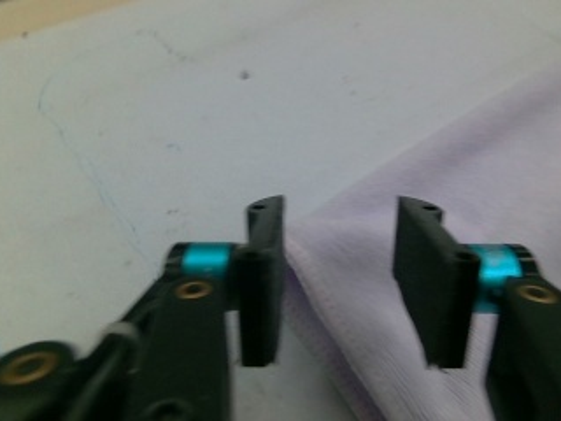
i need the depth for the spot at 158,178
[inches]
6.6in
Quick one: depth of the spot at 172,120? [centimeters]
18.6cm
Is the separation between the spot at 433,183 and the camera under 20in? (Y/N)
Y
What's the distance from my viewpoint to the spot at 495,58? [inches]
8.6in
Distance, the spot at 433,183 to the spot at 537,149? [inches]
2.4in
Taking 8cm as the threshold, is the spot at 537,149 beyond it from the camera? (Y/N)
Y
